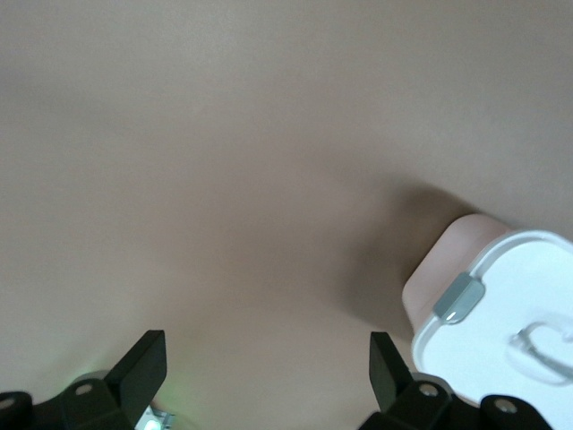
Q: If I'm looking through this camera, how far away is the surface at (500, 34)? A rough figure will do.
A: It's 45 centimeters away.
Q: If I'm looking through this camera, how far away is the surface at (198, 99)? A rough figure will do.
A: It's 48 centimeters away.
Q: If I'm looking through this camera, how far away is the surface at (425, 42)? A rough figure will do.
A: It's 46 centimeters away.
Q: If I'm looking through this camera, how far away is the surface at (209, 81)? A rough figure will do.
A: It's 47 centimeters away.
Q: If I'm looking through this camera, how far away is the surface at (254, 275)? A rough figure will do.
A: It's 58 centimeters away.
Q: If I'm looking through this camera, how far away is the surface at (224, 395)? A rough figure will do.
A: It's 67 centimeters away.
